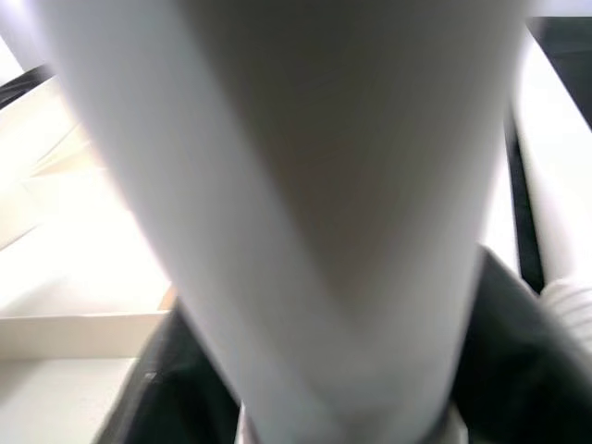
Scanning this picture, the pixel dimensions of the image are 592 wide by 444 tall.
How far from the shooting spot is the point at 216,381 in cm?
6.5

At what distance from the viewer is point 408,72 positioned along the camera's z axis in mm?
41

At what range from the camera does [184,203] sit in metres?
0.053

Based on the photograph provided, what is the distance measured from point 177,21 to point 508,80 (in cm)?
4.2

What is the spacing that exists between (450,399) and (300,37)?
2.48 inches

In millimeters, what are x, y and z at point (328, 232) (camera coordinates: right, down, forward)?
(4, 2, 49)

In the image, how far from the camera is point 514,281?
0.067 m

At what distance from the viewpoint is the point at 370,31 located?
0.128 ft

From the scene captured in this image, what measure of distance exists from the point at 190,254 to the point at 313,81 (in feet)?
0.106

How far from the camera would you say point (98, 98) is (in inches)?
2.00

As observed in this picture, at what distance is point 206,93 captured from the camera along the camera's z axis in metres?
0.043

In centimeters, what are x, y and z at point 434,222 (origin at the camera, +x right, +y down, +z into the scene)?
(1.9, 0.1, 5.2)

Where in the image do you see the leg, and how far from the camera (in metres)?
(305, 185), 0.046 metres

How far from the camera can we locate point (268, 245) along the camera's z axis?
51 millimetres

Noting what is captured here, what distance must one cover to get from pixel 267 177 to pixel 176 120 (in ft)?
0.044
